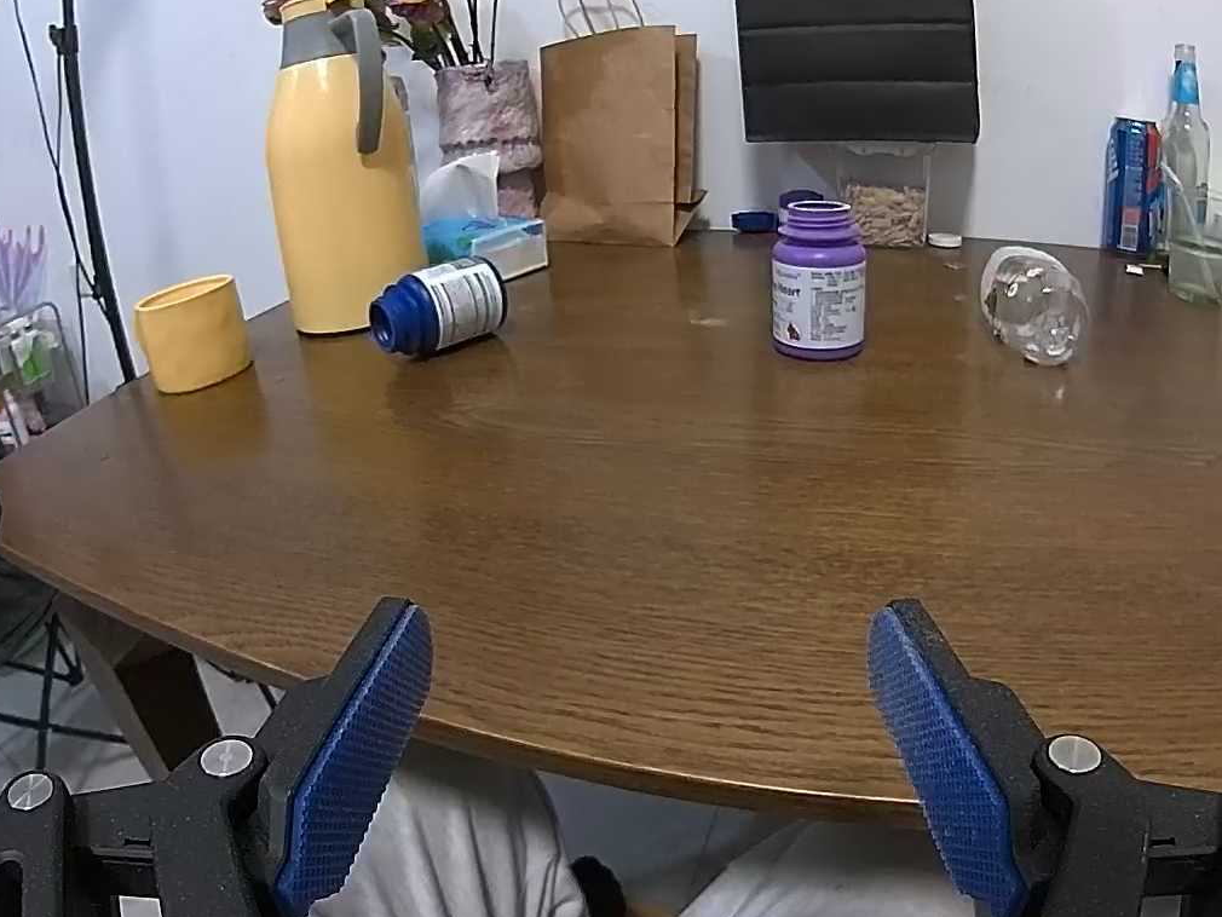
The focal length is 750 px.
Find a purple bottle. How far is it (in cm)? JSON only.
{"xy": [819, 295], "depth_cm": 46.2}
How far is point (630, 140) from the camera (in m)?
0.832
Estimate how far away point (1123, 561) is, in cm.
26.1
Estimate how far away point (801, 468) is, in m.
0.357
